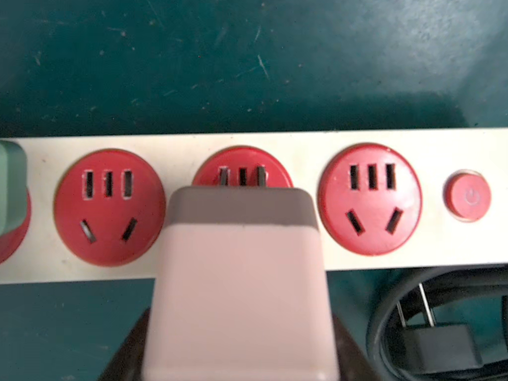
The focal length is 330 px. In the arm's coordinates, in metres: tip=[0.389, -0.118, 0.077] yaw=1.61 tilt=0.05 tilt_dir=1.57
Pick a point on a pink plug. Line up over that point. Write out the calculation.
Pink plug: pixel (237, 289)
Where the gripper would land: (234, 189)
Offset right in the image ≈ -0.001 m
Offset up in the image ≈ 0.025 m (as if seen from straight overhead; perspective puts the point's pixel below the landing spot)
Image right, in the arm's axes = (cos(yaw), sin(yaw)) = (cos(1.61), sin(1.61)) = (-0.039, 0.999)
Image up, in the arm's axes = (-sin(yaw), cos(yaw)) = (-0.999, -0.039)
Move = offset right * image right + offset up * image up = -0.001 * (-0.039, 0.999) + 0.025 * (-0.999, -0.039) = (-0.025, -0.002) m
New position = tip + move = (0.389, -0.118) + (-0.025, -0.002) = (0.364, -0.120) m
Distance to move = sqrt((-0.025)^2 + (-0.002)^2) = 0.025 m
Lined up before moving (within 0.02 m)? 0.025 >= 0.02, so no
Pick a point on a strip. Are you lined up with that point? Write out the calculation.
Strip: pixel (440, 160)
Where the gripper would land: (234, 189)
Offset right in the image ≈ 0.081 m
Offset up in the image ≈ 0.022 m
Image right, in the arm's axes = (cos(yaw), sin(yaw)) = (cos(1.61), sin(1.61)) = (-0.039, 0.999)
Image up, in the arm's axes = (-sin(yaw), cos(yaw)) = (-0.999, -0.039)
Move = offset right * image right + offset up * image up = 0.081 * (-0.039, 0.999) + 0.022 * (-0.999, -0.039) = (-0.025, 0.080) m
New position = tip + move = (0.389, -0.118) + (-0.025, 0.080) = (0.364, -0.038) m
Distance to move = sqrt((-0.025)^2 + 0.080^2) = 0.084 m
Lined up (within 0.02 m)? 0.084 >= 0.02, so no
